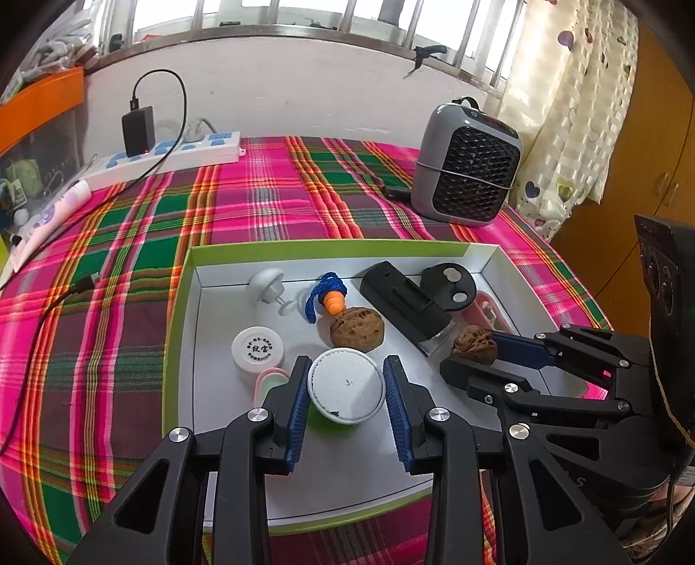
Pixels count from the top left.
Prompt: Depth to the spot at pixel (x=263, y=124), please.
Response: ~0.417 m

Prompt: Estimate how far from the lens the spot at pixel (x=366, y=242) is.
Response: ~0.171 m

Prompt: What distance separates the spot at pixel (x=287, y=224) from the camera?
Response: ~0.224 m

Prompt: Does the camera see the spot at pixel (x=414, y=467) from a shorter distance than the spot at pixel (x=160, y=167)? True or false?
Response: true

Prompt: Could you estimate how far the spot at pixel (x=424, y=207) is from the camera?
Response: ~0.262 m

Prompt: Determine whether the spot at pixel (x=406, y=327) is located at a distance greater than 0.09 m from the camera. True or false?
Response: true

